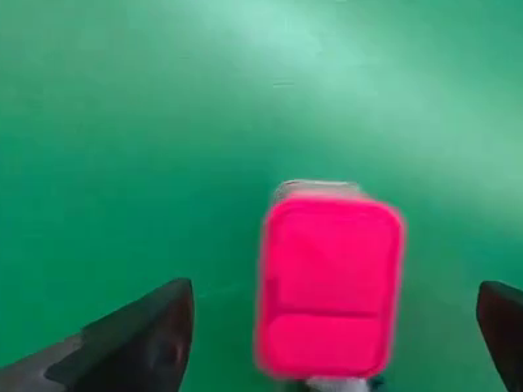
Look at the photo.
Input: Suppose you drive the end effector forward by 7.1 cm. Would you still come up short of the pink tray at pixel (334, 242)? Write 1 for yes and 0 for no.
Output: 0
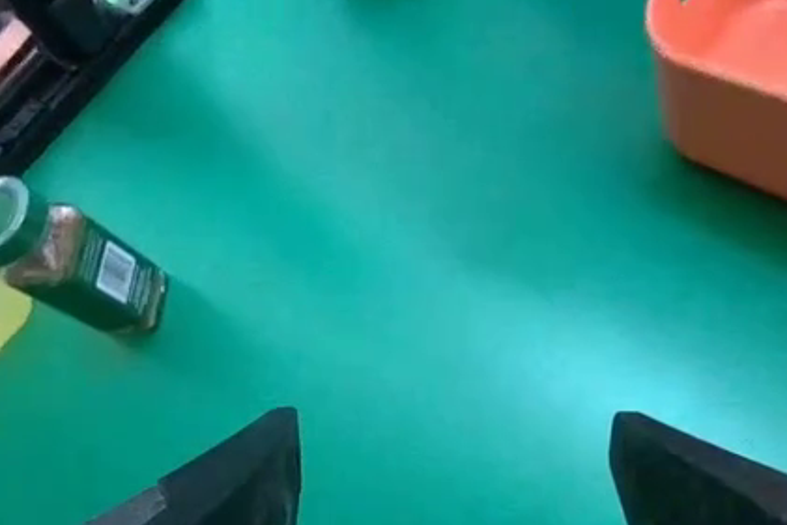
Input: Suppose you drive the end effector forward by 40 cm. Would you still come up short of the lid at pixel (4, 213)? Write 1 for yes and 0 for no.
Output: 0
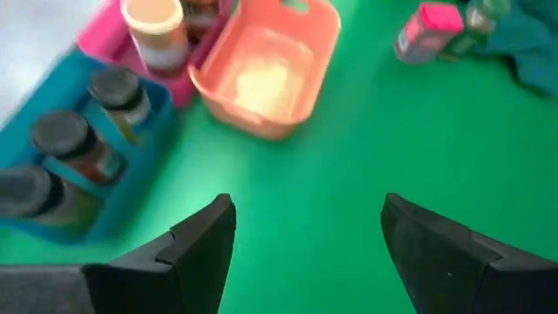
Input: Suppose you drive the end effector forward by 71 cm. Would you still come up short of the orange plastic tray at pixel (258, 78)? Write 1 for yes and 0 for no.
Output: 0
